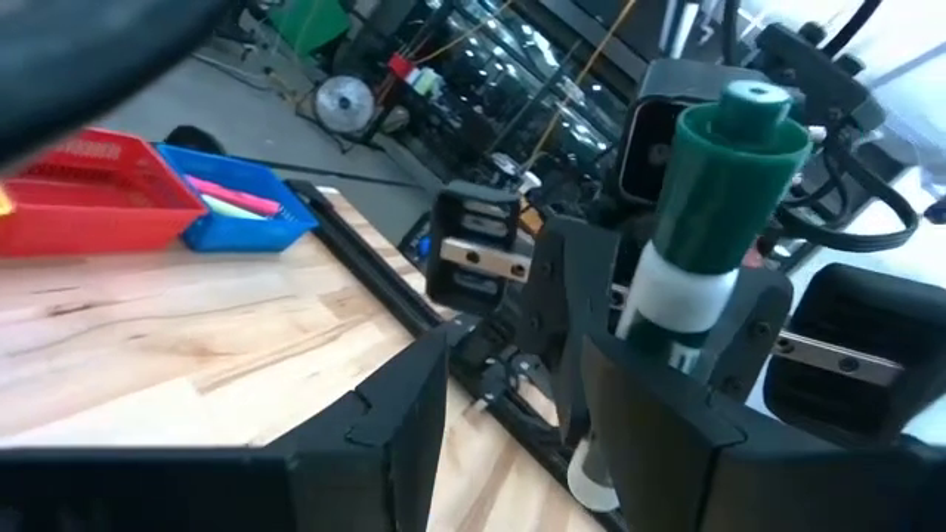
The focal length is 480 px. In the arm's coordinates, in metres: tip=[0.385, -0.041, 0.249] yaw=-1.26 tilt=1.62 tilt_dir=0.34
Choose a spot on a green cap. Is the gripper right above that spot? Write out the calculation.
Green cap: pixel (747, 135)
Where the gripper would land: below the image
Error right in the image ≈ -0.008 m
Error up in the image ≈ -0.029 m (measured in the arm's xy plane; from this camera angle, the point appears above the landing spot)
Image right, in the arm's axes = (cos(yaw), sin(yaw)) = (cos(-1.26), sin(-1.26)) = (0.306, -0.952)
Image up, in the arm's axes = (-sin(yaw), cos(yaw)) = (0.952, 0.306)
Move = error right * image right + error up * image up = -0.008 * (0.306, -0.952) + (-0.029) * (0.952, 0.306) = (-0.030, -0.001) m
Target = tip + move = (0.385, -0.041) + (-0.030, -0.001) = (0.355, -0.042) m
Length of the move = sqrt((-0.030)^2 + (-0.001)^2) = 0.030 m
Lined up (within 0.02 m)? 0.030 >= 0.02, so no
